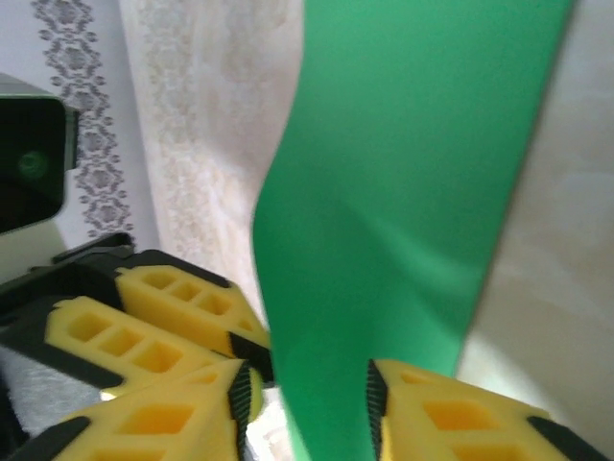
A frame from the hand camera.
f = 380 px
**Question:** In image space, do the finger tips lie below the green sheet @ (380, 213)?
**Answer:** yes

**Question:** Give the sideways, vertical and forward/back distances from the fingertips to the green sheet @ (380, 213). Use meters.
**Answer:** 0.023 m to the right, then 0.025 m up, then 0.044 m forward

